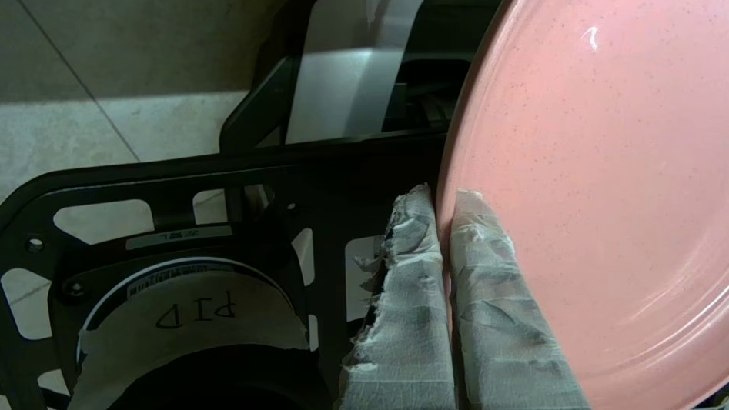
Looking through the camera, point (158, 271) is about 19.7 cm away.
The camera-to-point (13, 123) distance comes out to 56.8 cm.
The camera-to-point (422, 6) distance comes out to 41.8 cm.
